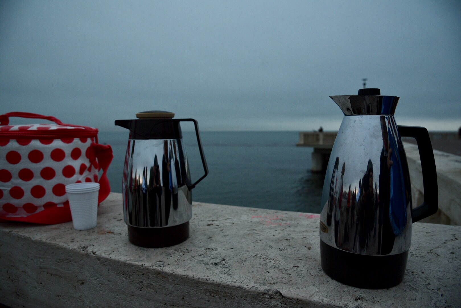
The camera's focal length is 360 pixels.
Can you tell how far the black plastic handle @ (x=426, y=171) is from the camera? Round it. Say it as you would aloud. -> Twenty inches
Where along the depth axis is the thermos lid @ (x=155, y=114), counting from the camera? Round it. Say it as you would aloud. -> Twenty-four inches
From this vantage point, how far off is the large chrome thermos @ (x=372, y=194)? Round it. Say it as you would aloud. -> Nineteen inches
